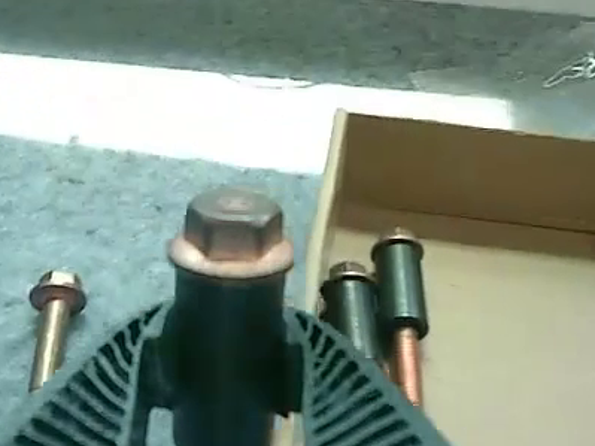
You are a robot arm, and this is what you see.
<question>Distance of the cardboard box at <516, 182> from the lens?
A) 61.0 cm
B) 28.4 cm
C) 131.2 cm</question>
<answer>B)</answer>
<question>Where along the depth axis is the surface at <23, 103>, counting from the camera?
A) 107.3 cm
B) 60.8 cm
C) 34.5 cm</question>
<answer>C)</answer>
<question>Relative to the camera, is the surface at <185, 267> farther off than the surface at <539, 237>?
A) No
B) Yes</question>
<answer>A)</answer>
